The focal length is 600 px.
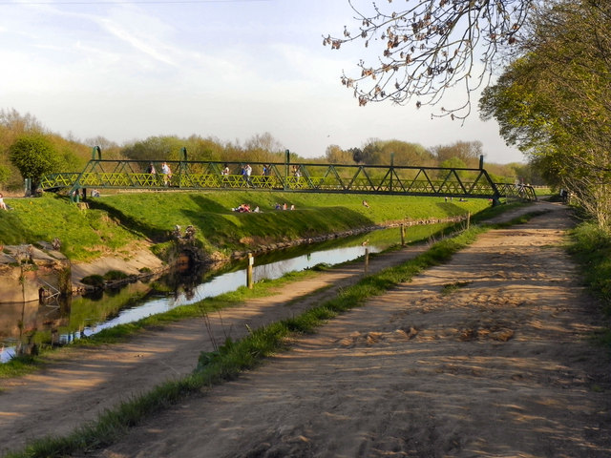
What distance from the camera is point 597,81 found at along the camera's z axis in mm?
15375

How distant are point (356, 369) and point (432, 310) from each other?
17.0 feet

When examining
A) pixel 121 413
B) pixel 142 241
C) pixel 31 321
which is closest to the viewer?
pixel 121 413

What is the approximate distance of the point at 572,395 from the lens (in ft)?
23.2

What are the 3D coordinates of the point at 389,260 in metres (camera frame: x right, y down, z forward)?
(4.33, 1.61, 30.91)

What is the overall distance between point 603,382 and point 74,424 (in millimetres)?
7986

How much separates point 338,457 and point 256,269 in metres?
29.3

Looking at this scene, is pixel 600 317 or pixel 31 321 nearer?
pixel 600 317

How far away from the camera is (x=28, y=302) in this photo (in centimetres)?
2403

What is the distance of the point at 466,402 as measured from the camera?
6758 millimetres

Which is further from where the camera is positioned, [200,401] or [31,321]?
[31,321]

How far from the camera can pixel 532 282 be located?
16625mm

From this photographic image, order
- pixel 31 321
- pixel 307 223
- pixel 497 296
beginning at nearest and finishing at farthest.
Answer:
pixel 497 296, pixel 31 321, pixel 307 223

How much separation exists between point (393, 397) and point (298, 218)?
157ft

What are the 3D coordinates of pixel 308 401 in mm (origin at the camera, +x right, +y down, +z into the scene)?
(41, 2099, 7258)

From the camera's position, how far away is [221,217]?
152ft

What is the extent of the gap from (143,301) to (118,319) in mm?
3773

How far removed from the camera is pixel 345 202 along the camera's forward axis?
255ft

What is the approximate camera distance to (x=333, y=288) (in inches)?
916

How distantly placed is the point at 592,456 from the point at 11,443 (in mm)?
8023

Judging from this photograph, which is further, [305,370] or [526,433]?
[305,370]

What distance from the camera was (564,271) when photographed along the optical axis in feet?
61.2

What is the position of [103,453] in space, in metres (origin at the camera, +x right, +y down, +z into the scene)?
(-2.10, 2.34, 6.21)
